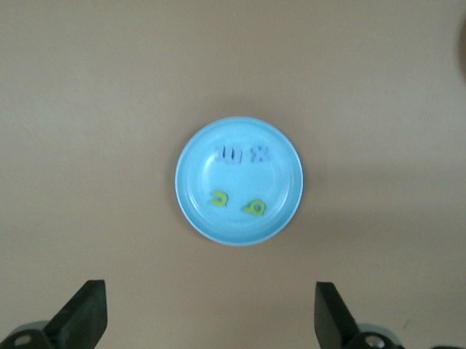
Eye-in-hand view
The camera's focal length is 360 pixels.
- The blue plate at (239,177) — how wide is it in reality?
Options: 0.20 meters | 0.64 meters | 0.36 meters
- 0.20 meters
